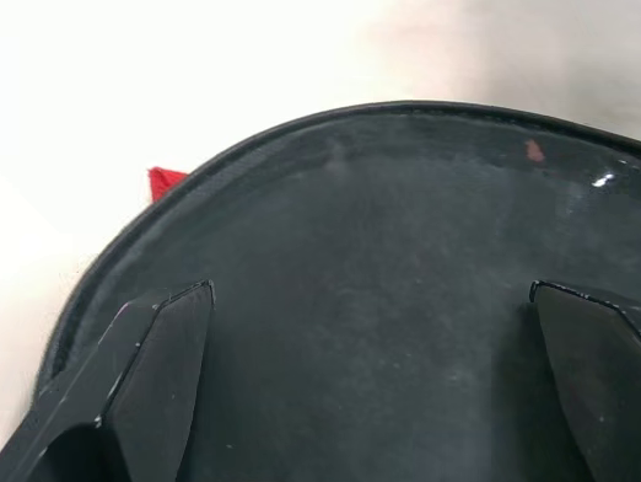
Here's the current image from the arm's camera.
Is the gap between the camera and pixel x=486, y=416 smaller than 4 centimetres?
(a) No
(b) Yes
(a) No
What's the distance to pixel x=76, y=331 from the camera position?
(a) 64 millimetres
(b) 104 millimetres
(b) 104 millimetres
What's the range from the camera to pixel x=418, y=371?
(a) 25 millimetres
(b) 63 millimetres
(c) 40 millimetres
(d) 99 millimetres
(d) 99 millimetres
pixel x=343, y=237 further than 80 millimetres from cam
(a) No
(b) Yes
(b) Yes
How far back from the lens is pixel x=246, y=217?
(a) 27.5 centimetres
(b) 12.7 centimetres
(b) 12.7 centimetres
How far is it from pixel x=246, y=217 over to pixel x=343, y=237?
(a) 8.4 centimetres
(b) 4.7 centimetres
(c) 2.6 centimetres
(c) 2.6 centimetres
